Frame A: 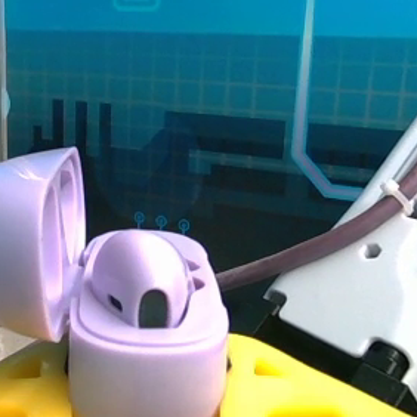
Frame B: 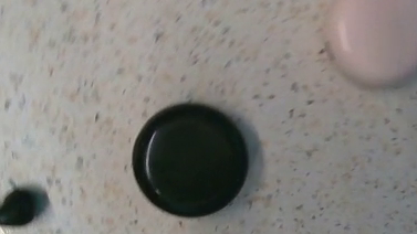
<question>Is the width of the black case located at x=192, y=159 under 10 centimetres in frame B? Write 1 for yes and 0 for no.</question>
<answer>1</answer>
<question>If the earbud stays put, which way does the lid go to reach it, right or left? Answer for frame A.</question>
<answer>Right.</answer>
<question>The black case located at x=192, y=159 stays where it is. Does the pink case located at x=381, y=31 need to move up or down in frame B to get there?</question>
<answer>Down.</answer>
